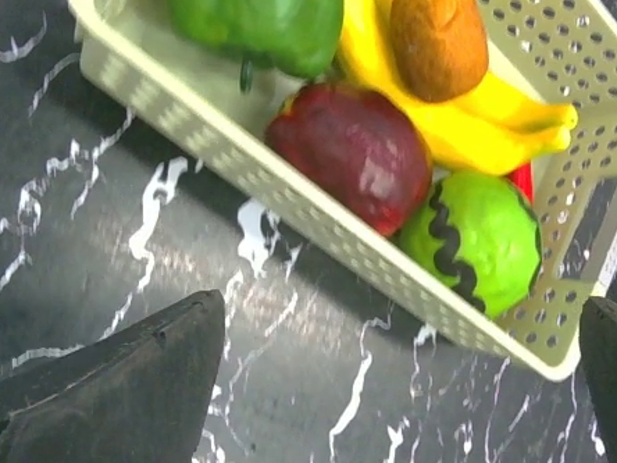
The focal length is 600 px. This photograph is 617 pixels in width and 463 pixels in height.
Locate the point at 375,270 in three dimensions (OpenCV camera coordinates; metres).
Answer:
(0.036, 0.020, 0.312)

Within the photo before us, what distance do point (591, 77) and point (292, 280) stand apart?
24.1cm

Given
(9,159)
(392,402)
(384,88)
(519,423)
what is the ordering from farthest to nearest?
(519,423) → (392,402) → (384,88) → (9,159)

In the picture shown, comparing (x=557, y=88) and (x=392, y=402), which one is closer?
(x=392, y=402)

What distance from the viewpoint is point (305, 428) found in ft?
1.099

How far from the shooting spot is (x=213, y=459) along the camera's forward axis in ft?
1.030

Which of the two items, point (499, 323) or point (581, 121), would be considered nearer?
point (499, 323)

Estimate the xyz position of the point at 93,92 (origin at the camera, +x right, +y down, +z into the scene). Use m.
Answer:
(-0.099, -0.065, 0.303)

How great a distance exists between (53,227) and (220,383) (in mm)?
108

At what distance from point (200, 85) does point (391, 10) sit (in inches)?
4.21

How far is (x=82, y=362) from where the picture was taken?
4.16 inches

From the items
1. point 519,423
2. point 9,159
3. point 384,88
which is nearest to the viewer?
point 9,159

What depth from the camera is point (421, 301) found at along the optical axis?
0.319 m

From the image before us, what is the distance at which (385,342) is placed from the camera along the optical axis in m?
0.359

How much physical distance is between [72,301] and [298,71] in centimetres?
14.7

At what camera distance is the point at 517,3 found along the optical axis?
368 mm

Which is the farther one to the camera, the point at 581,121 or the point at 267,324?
the point at 581,121

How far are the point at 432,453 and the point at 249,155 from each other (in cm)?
23.2

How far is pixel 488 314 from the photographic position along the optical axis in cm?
30.9

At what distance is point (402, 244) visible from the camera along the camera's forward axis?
31.7 centimetres

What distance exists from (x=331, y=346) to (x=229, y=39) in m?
0.174

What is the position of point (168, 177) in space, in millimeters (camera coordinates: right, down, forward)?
(-67, -27, 315)

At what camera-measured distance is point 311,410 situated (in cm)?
33.7
